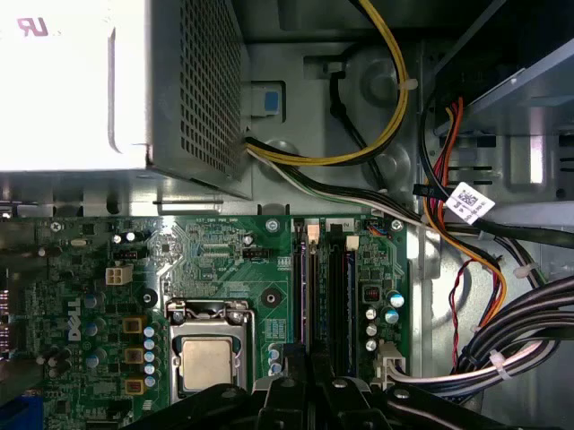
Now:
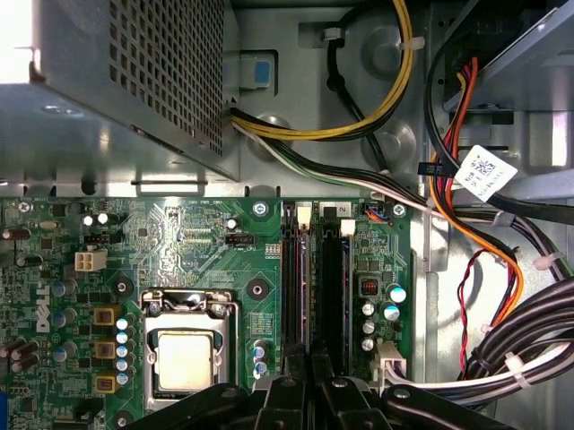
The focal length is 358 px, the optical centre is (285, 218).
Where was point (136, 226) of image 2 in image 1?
[159, 242]
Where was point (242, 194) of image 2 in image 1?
[255, 212]
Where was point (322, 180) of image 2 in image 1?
[328, 199]
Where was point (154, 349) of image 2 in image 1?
[179, 354]
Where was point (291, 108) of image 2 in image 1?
[297, 133]
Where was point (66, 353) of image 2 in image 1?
[98, 359]
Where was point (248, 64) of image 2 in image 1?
[259, 94]
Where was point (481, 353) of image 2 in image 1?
[469, 351]
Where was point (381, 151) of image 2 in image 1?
[380, 172]
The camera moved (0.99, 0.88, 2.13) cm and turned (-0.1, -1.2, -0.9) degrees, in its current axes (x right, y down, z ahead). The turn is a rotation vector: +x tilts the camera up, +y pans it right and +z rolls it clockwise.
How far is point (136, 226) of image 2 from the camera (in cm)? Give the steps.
Match in image 1: (159, 242)
Lens distortion: small
With the camera's turn undone = (159, 242) rotated by (0.1, 1.2, 0.9) degrees = (167, 239)
Shift in x = 167 - 136 = 31 px
Pixels from centre = 167 - 285 = -118 px
Depth = (focal length * move right - pixels from centre * move ahead) / shift = (358 * 0.99 - (-118) * 2.13) / 31 = (354.42 - (-251.34)) / 31 = 605.76 / 31 = 19.5 cm
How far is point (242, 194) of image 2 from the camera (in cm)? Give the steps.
Match in image 1: (255, 212)
Lens distortion: small
With the camera's turn undone = (255, 212) rotated by (0.1, 1.2, 0.9) degrees = (263, 211)
Shift in x = 263 - 242 = 21 px
Pixels from centre = 263 - 285 = -22 px
Depth = (focal length * move right - pixels from centre * move ahead) / shift = (358 * 0.99 - (-22) * 2.13) / 21 = (354.42 - (-46.86)) / 21 = 401.28 / 21 = 19.1 cm
